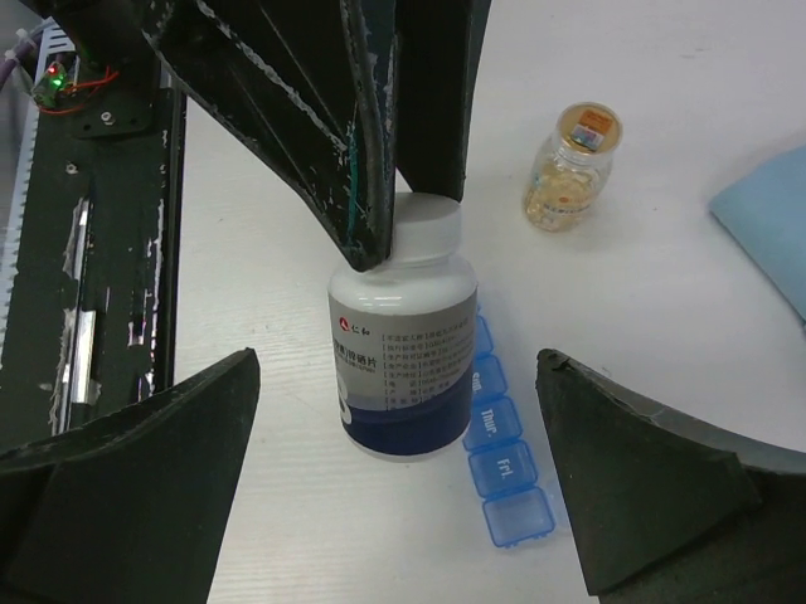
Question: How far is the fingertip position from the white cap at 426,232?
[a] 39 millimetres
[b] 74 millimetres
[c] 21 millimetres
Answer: a

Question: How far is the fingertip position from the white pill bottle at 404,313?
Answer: 15 millimetres.

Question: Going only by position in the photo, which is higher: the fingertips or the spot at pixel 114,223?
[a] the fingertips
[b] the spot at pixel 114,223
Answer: b

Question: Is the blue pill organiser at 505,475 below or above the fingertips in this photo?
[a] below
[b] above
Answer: a

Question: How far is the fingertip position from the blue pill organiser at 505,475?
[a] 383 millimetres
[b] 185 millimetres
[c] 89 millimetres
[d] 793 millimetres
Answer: b

